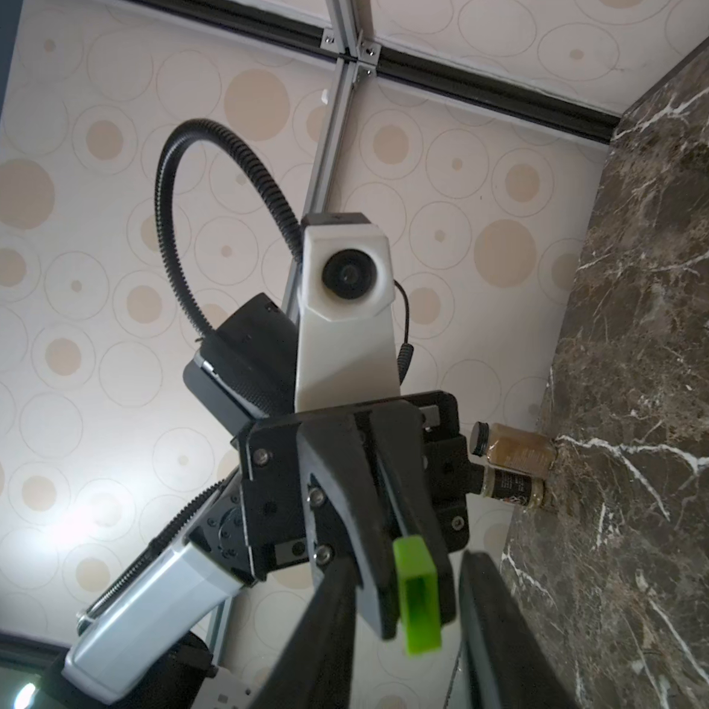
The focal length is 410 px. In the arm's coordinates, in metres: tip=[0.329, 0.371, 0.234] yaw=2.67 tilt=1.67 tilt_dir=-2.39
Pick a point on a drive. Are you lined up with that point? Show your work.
Drive: at (417, 602)
Going straight down, the gripper lands at: (412, 576)
Error right in the image ≈ -0.005 m
Error up in the image ≈ -0.001 m
Image right, in the arm's axes = (cos(yaw), sin(yaw)) = (cos(2.67), sin(2.67)) = (-0.891, 0.454)
Image up, in the arm's axes = (-sin(yaw), cos(yaw)) = (-0.454, -0.891)
Move = error right × image right + error up × image up = -0.005 × (-0.891, 0.454) + (-0.001) × (-0.454, -0.891) = (0.005, -0.001) m
Target = tip + move = (0.329, 0.371) + (0.005, -0.001) = (0.334, 0.370) m
Distance to move = √(0.005² + (-0.001)²) = 0.005 m
Lined up (within 0.02 m)? 0.005 < 0.02, so yes
